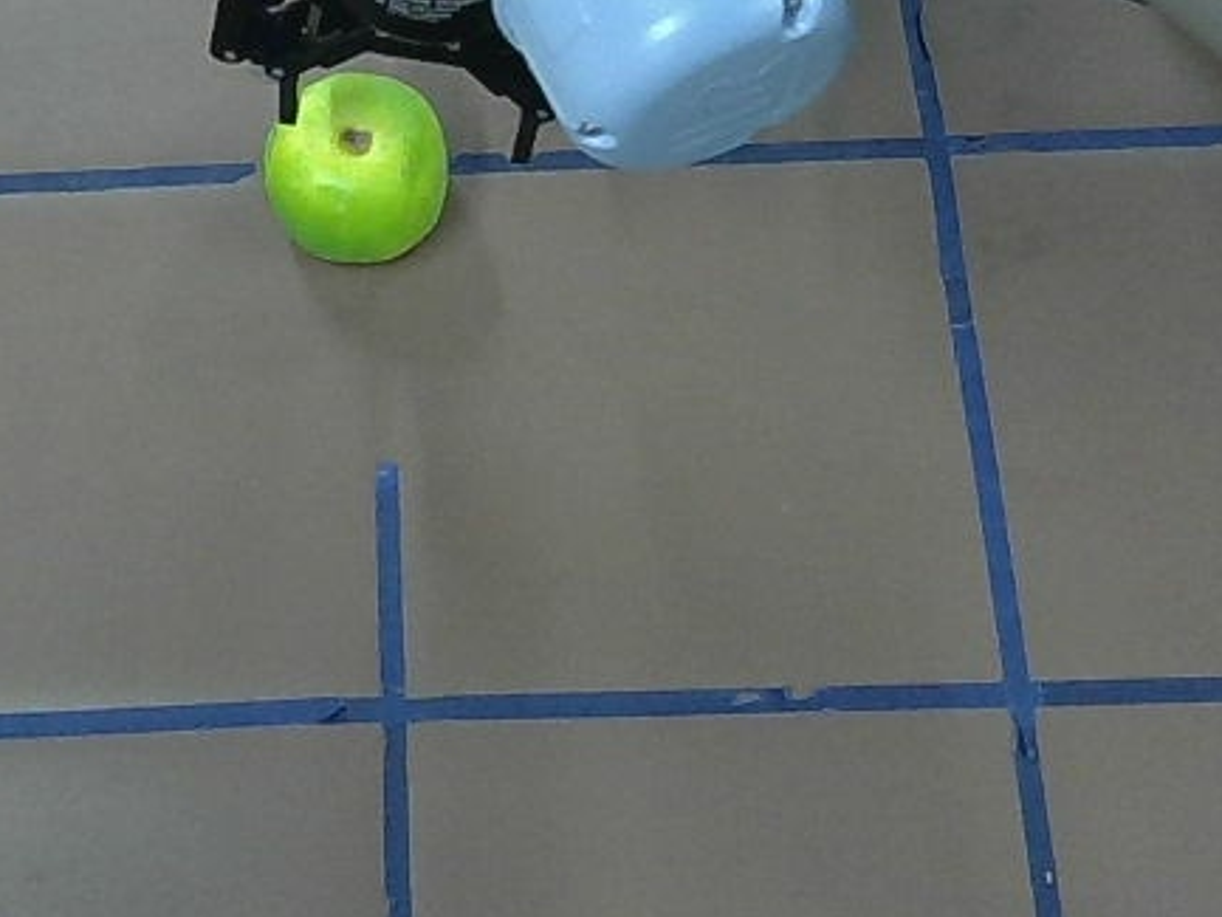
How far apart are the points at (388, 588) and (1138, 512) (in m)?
0.307
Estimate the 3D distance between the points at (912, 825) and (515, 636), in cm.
16.7
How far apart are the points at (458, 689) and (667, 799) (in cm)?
9.1
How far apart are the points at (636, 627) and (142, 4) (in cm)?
36.3
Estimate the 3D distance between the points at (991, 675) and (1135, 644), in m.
0.058
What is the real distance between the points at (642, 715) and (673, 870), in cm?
5.8
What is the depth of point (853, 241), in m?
0.859
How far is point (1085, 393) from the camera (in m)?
0.827
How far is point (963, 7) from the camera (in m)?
0.903
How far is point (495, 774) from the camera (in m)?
0.772
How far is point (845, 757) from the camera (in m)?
0.769
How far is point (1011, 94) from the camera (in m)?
0.879
